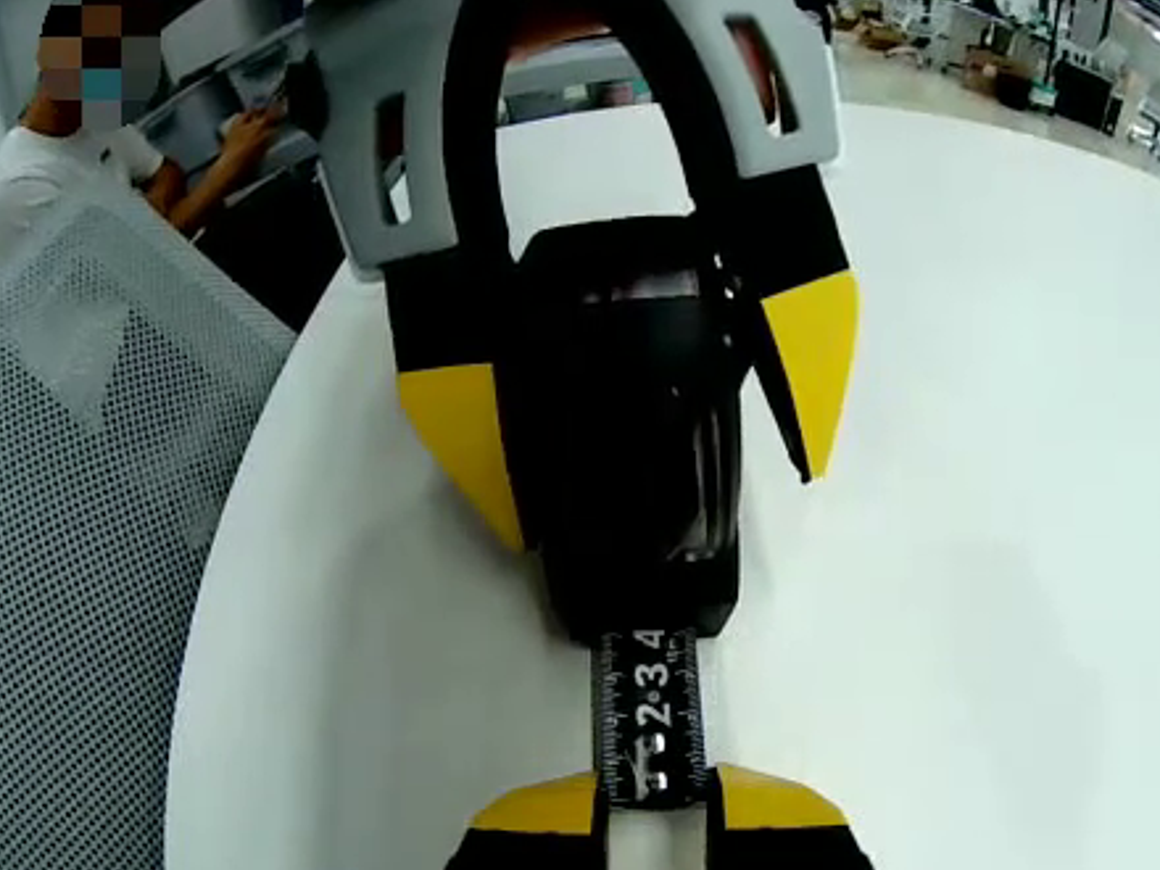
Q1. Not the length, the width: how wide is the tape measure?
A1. Around 2.4 centimetres

